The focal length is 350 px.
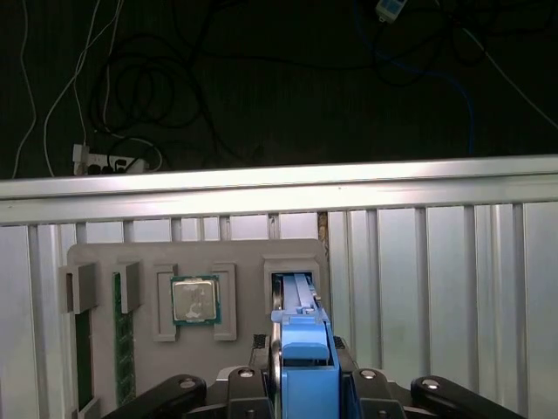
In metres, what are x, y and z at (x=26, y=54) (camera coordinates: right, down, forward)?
(-0.837, -0.528, 1.131)

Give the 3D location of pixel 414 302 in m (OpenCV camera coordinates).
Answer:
(0.111, 0.073, 0.282)

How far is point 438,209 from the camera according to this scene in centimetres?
28.0

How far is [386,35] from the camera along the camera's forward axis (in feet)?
3.59

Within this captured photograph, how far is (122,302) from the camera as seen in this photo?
0.25 m

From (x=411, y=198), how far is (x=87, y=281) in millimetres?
264

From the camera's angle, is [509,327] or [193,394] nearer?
[193,394]

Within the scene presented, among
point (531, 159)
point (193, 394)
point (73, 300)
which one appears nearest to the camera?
point (193, 394)

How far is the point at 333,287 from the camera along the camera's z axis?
282 millimetres

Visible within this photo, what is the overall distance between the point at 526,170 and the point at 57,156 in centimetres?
127.4

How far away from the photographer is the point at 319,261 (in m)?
0.27

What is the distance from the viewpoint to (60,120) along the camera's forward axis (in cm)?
112.7

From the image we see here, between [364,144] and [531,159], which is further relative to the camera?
[364,144]

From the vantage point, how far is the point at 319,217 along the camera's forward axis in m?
0.28

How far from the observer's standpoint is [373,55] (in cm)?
109.6

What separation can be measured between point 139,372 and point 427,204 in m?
0.27

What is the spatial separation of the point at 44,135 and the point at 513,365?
1.35m

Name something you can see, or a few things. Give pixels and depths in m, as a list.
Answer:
- disk [305, 361]: 0.125 m
